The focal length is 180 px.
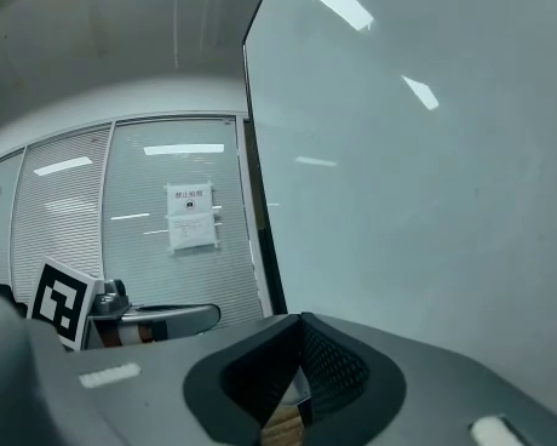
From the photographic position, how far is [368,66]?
0.109m

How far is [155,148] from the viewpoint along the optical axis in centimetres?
124.6

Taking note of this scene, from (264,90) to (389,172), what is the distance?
0.294m

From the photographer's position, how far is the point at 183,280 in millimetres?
1125

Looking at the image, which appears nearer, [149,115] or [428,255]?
[428,255]

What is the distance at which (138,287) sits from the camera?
1.031m

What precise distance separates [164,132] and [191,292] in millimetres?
1226

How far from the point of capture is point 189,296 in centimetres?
111.4

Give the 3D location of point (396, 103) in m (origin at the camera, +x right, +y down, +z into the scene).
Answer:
(0.078, -0.083, 0.097)

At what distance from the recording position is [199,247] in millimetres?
1202

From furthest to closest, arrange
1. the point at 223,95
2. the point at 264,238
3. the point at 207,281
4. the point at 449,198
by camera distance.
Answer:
1. the point at 223,95
2. the point at 207,281
3. the point at 264,238
4. the point at 449,198

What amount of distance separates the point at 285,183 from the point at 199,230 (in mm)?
1112

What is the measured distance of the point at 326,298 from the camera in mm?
193

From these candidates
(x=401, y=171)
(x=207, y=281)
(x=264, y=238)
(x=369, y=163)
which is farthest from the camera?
(x=207, y=281)

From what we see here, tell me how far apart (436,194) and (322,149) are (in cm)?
11.8

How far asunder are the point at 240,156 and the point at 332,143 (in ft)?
4.557

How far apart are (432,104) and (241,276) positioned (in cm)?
129.8

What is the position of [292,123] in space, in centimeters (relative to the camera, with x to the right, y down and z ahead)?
(1.6, -12.9, 22.1)

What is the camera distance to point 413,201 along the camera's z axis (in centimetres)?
9.8

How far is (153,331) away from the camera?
135 millimetres

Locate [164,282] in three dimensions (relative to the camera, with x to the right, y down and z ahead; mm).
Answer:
(-756, 381, 1086)

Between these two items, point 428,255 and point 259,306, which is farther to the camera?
point 259,306

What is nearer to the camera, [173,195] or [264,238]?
[264,238]
